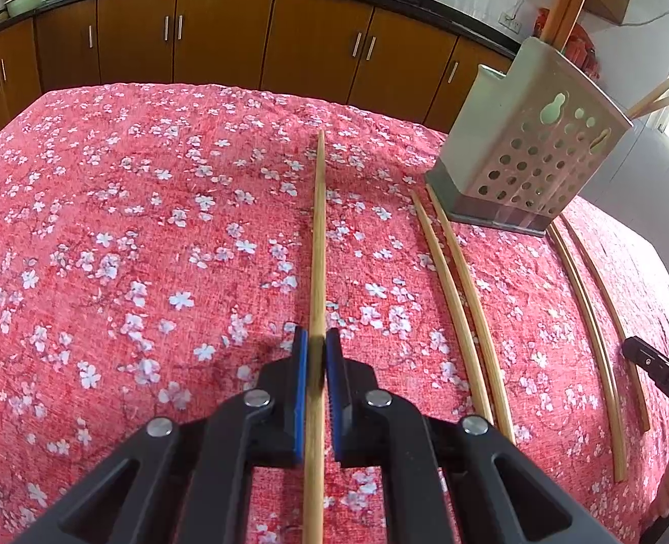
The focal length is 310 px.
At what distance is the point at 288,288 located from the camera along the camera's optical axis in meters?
0.146

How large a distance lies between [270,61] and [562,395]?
1.318m

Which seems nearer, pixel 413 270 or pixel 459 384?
pixel 459 384

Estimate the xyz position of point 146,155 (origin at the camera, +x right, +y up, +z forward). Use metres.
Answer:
(-0.129, 0.080, 0.177)

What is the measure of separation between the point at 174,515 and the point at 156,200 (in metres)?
0.160

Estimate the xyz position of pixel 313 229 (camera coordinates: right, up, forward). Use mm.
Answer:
(-11, 23, 169)

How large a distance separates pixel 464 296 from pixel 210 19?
128.1 centimetres

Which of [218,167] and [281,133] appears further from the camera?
[281,133]

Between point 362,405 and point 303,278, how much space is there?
0.276 feet

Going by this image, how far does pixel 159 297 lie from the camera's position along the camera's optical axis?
0.406 feet

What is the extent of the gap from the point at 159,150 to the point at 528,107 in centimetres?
24.4

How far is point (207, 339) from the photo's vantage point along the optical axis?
12.0cm

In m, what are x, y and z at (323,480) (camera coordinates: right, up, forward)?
(-0.003, -0.077, 0.098)

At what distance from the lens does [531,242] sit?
0.238 meters

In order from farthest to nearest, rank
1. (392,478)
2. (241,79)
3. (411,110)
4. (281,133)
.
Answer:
1. (411,110)
2. (241,79)
3. (281,133)
4. (392,478)

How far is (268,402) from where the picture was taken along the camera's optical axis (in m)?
0.076

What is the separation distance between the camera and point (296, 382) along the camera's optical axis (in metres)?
0.087

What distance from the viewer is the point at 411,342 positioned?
0.478ft

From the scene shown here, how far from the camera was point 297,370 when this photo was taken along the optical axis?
93 millimetres

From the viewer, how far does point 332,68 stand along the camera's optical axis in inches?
42.28

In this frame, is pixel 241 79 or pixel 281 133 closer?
pixel 281 133

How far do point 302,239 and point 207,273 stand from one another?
5.4 cm

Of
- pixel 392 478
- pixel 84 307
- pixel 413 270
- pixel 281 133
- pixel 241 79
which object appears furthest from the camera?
pixel 241 79
